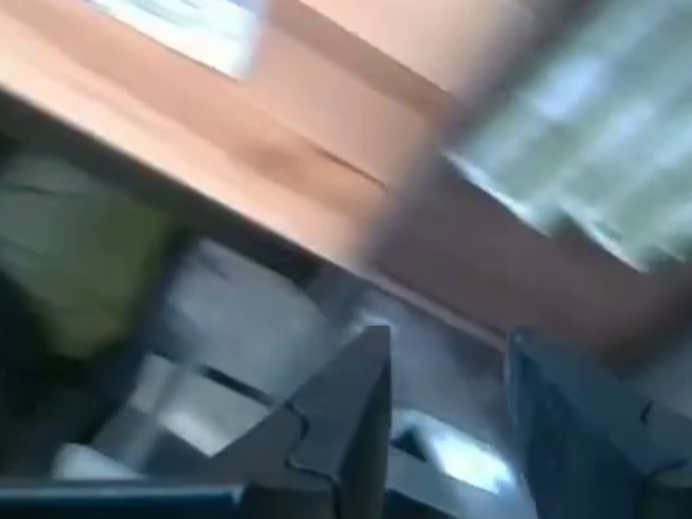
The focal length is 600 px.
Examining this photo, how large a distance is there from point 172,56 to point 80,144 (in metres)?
0.062

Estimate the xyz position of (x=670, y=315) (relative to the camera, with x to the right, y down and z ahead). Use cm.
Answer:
(13.0, 2.2, 22.8)

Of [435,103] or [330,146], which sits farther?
[330,146]

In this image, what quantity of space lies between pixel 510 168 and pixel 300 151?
8.3 cm

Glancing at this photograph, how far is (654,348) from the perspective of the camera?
0.794ft

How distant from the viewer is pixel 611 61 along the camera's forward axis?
170mm

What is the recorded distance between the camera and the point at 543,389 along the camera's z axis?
82mm

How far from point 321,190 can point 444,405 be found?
0.349ft

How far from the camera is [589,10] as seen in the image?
0.541ft

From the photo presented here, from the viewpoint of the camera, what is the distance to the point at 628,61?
0.553ft

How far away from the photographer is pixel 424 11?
0.614 ft

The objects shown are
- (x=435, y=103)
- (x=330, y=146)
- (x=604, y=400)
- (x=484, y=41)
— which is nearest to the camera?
(x=604, y=400)

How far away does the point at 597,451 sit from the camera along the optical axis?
2.61 inches

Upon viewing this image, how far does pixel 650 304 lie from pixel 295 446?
20.5 centimetres

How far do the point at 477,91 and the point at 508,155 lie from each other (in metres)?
0.024

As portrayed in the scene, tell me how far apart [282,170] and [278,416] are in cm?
18.3

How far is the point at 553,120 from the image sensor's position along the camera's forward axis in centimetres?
18.7

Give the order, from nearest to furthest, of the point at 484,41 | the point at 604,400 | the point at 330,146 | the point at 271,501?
1. the point at 271,501
2. the point at 604,400
3. the point at 484,41
4. the point at 330,146

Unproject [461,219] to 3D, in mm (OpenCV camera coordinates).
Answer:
(45, -15, 227)

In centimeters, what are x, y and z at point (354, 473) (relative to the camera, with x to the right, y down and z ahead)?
(0.1, 2.4, 6.8)

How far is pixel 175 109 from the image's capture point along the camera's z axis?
23.5 centimetres

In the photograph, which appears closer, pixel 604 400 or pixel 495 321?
pixel 604 400

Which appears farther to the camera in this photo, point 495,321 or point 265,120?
point 495,321
